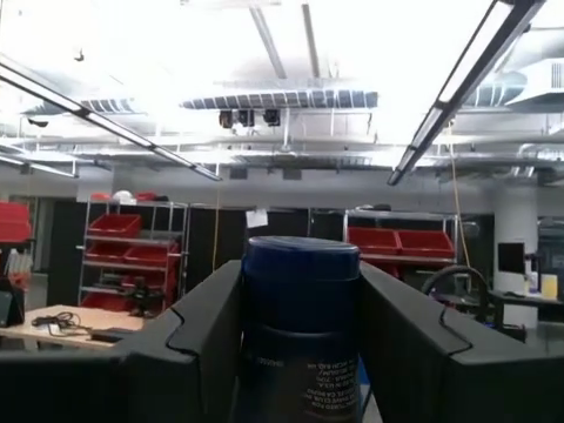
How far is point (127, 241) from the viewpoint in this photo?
4.757m

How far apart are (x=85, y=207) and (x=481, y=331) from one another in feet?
18.895

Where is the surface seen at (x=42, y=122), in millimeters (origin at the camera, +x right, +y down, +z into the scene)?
(-2954, -1095, 4520)

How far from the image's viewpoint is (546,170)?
519.8 cm

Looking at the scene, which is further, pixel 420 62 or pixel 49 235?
pixel 49 235

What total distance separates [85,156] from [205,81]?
2.560 m

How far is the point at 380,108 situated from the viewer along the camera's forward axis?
3.960m

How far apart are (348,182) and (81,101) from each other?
3.349 metres

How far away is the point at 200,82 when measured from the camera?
3766 mm

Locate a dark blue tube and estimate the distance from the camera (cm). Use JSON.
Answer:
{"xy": [301, 323], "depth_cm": 8.9}

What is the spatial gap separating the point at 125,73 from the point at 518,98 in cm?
358.6

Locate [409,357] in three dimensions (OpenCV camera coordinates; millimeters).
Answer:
(24, 27, 72)

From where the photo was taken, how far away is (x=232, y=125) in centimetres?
430.2

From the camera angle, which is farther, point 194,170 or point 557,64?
point 194,170

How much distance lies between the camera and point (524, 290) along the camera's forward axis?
351.1cm

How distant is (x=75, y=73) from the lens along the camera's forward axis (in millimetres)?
3576

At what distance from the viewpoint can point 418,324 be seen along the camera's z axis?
0.070 m

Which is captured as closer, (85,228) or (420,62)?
(420,62)
